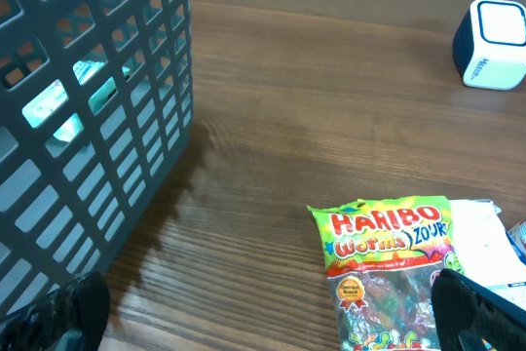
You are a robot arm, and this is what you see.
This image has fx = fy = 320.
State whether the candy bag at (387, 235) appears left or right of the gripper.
right
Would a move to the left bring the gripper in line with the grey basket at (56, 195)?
yes
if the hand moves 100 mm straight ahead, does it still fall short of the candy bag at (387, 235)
yes
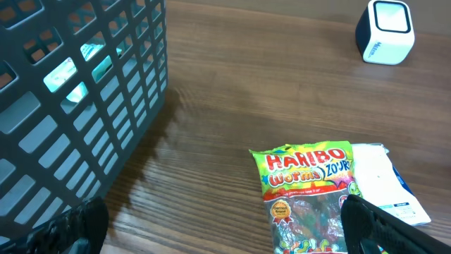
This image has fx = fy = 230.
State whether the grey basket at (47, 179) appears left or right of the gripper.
left
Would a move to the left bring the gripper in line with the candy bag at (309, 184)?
no
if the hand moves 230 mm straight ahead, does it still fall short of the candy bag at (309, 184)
no
